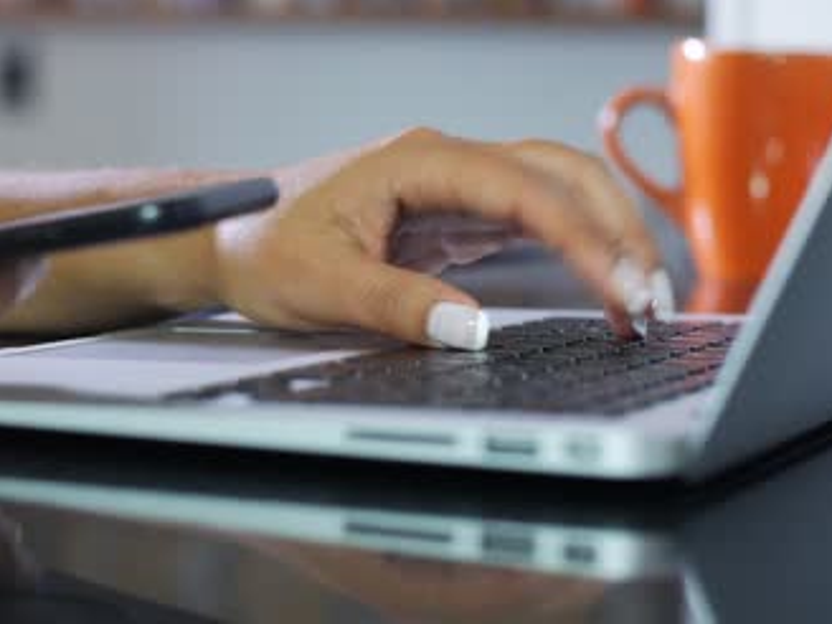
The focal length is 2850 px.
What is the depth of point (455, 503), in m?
0.788
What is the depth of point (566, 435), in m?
0.769
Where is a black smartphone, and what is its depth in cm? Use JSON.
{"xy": [67, 229], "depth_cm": 80.2}
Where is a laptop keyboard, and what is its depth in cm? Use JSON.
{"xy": [518, 374], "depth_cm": 86.1}
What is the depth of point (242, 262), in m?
1.044
